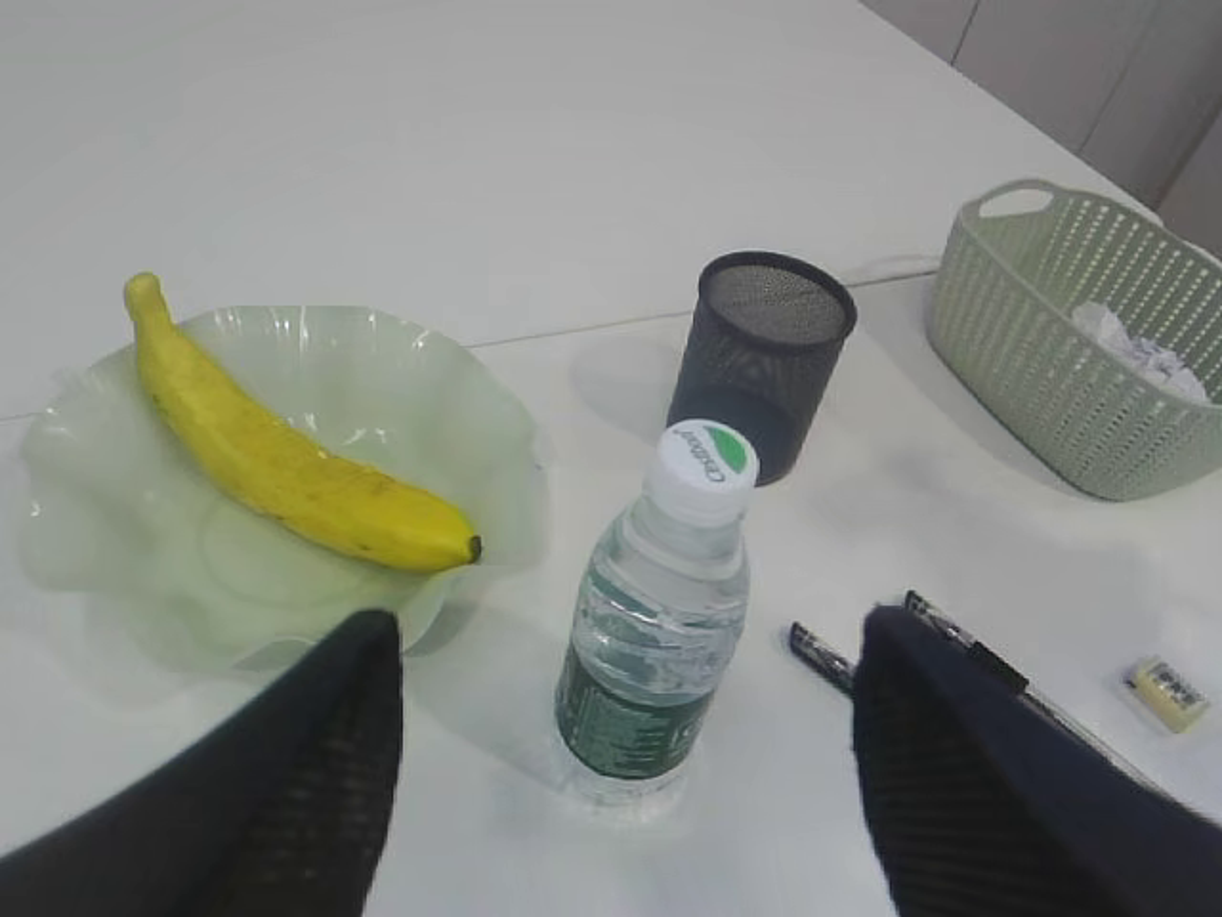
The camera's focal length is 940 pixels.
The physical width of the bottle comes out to 5.6 centimeters.
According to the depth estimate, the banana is 42.2 centimeters from the camera.
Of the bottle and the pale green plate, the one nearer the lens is the bottle.
